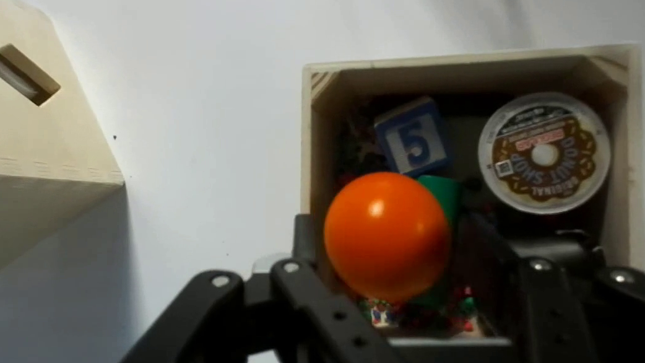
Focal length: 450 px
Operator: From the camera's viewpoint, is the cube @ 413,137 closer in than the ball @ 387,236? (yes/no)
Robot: no
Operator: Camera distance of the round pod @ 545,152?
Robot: 18.5cm
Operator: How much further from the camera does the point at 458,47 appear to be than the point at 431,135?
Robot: 3.9cm
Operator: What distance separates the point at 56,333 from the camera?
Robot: 30.1cm
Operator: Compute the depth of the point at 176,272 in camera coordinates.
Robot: 28.1cm
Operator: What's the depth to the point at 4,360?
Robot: 31.1cm
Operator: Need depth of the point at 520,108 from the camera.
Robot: 18.8cm
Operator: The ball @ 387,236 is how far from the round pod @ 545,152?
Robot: 7.7cm
